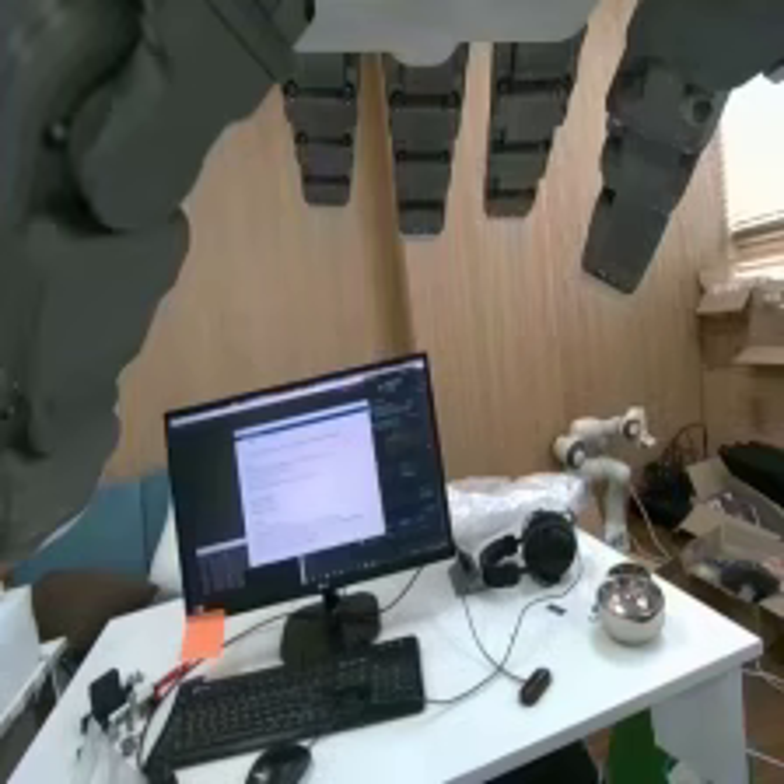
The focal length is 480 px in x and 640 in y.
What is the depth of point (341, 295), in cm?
271.6
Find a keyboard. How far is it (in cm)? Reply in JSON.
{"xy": [243, 715], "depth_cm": 79.3}
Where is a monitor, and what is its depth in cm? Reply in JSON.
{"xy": [323, 484], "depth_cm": 97.7}
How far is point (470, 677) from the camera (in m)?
0.805
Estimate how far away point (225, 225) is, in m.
2.556
